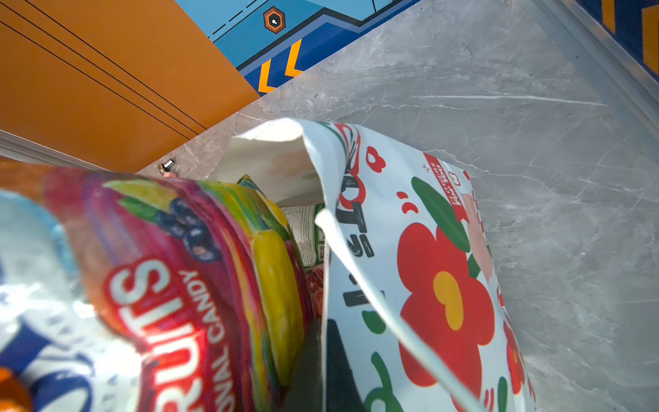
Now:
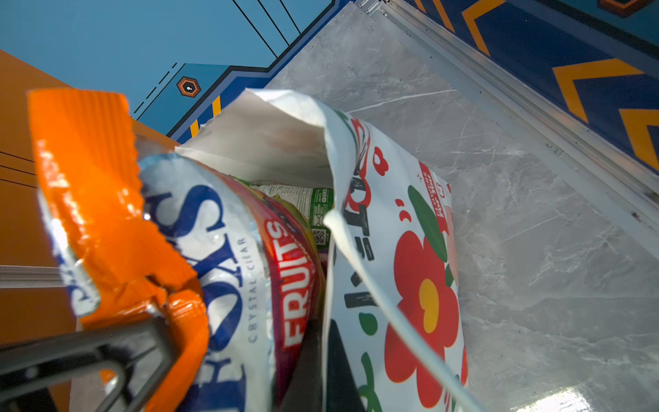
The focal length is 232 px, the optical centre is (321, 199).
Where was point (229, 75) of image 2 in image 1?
[319, 18]
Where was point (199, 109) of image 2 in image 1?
[277, 48]
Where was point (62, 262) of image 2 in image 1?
moved
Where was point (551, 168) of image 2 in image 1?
out of view
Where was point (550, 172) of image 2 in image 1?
out of view
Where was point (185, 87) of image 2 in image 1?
[271, 19]
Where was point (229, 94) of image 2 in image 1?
[312, 40]
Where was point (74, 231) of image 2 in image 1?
moved
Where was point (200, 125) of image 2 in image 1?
[272, 66]
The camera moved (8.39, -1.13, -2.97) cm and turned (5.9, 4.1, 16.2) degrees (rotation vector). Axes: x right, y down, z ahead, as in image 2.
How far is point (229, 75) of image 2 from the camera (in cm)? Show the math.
Same point in image 1: (319, 18)
Lens distortion: small, but non-square pixels can throw off triangulation
Depth by eye ≈ 53.5 cm
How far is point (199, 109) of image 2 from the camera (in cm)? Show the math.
Same point in image 1: (277, 48)
Lens distortion: small, but non-square pixels can throw off triangulation
Depth by eye ≈ 56.3 cm
